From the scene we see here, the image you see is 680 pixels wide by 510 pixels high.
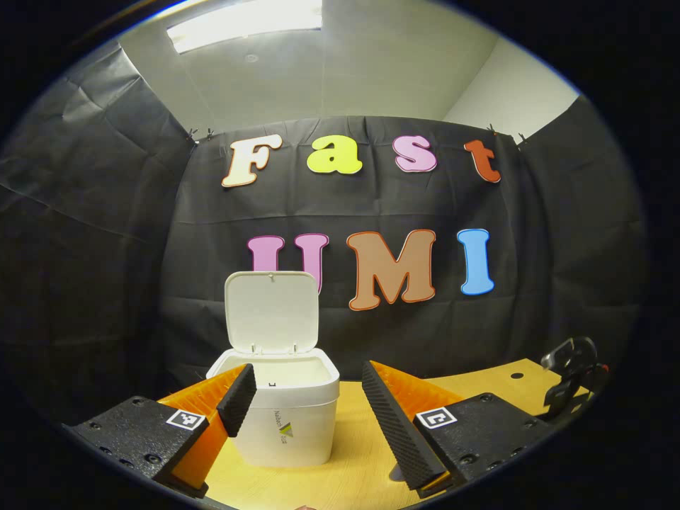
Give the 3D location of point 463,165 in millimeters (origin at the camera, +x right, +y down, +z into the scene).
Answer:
(557, -439, 808)

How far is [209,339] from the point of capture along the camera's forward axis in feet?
2.409

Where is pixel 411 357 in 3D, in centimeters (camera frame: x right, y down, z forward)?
(29.0, 44.1, 75.4)

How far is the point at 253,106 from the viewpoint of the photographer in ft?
5.218

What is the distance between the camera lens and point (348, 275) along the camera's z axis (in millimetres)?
791

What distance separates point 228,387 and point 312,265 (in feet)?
2.309

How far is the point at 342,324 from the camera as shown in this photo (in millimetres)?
776

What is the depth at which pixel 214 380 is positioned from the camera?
3.79 inches

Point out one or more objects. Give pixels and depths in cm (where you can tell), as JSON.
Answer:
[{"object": "table", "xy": [367, 482]}, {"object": "bin", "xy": [282, 418], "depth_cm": 24.9}, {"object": "lid", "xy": [271, 312], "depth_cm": 41.9}]

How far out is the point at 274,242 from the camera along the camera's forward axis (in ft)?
2.674

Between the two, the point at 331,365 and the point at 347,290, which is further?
the point at 347,290

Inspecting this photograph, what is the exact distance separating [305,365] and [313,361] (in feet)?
0.064

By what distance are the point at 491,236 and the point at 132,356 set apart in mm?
1436

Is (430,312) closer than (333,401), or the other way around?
(333,401)

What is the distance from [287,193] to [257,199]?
4.99 inches

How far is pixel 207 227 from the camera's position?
814 mm

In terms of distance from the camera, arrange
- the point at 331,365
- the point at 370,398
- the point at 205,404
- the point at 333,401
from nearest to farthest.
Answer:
the point at 205,404 → the point at 370,398 → the point at 333,401 → the point at 331,365

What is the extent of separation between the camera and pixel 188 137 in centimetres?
79.4
